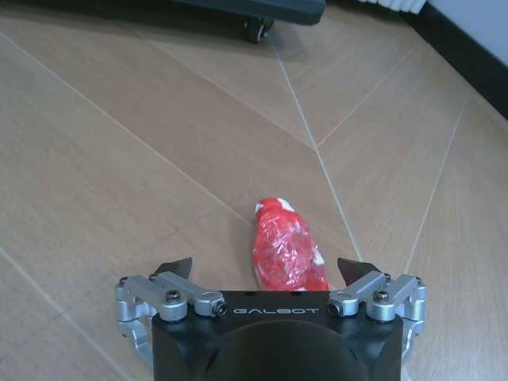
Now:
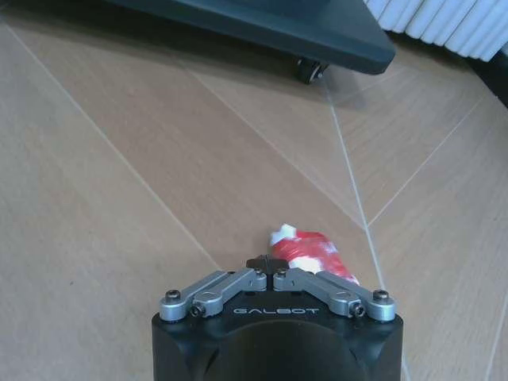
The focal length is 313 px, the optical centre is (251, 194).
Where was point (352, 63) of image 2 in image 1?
[289, 17]
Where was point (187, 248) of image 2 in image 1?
[168, 171]
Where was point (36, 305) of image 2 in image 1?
[55, 215]
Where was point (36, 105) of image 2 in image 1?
[18, 75]
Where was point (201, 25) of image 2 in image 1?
out of view
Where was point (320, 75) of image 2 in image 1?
[266, 34]
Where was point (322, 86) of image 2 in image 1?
[269, 45]
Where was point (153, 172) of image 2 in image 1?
[131, 119]
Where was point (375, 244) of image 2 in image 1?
[324, 159]
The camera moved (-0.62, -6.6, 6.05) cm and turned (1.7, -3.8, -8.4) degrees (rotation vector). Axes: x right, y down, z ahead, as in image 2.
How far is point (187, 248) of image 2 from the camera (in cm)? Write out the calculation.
Same point in image 1: (168, 171)
Lens distortion: small
With the camera's turn undone = (168, 171) rotated by (-1.7, 3.8, 8.4) degrees = (193, 170)
Shift in y = 170 − 248 = -78 px
Pixels from centre = 170 − 194 = -24 px
Depth = (focal length × move down − pixels from centre × move ahead) ÷ shift = (313 × (-6.6) − (-24) × 6.05) ÷ (-78) = (-2065.8 − (-145.2)) ÷ (-78) = -1920.6 ÷ (-78) = 24.6 cm
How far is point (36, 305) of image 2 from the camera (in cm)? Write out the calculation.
Same point in image 1: (55, 215)
Lens distortion: small
With the camera's turn undone = (55, 215) rotated by (-1.7, 3.8, 8.4) degrees = (81, 197)
Shift in y = 197 − 305 = -108 px
Pixels from centre = 197 − 194 = 3 px
Depth = (focal length × move down − pixels from centre × move ahead) ÷ shift = (313 × (-6.6) − 3 × 6.05) ÷ (-108) = (-2065.8 − 18.15) ÷ (-108) = -2083.95 ÷ (-108) = 19.3 cm
